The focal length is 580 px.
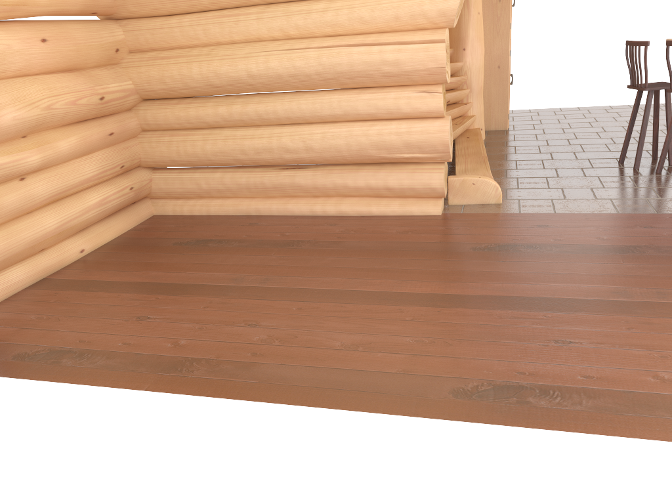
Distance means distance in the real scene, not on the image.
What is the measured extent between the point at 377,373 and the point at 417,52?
3.03 m

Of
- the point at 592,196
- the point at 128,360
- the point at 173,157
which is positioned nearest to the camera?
the point at 128,360

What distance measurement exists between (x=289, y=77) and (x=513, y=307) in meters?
2.97

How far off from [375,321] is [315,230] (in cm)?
187

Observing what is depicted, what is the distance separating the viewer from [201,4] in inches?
215

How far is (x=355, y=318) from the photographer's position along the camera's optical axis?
367cm

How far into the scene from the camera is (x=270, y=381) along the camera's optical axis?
3.09m

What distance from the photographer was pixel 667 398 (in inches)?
106

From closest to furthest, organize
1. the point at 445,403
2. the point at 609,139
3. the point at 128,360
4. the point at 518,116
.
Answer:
the point at 445,403 → the point at 128,360 → the point at 609,139 → the point at 518,116

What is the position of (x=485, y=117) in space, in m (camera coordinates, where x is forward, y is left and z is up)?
(9.03, -2.32, 2.08)

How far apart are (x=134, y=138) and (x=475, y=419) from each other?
15.5ft

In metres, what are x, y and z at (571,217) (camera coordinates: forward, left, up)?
(5.07, -2.05, 0.30)

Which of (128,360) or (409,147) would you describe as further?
(409,147)

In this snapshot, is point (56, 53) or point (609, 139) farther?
point (609, 139)

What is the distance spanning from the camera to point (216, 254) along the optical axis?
494 cm

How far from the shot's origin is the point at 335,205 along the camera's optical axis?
223 inches

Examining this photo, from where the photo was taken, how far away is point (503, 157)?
24.1ft

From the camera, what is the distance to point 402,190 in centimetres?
547

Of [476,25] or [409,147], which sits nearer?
[409,147]

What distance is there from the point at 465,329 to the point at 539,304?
563 mm

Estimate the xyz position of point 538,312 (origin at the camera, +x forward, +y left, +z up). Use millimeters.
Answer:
(3544, -1233, -370)

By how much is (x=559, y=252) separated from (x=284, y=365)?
2365 millimetres

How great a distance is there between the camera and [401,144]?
5.27 m
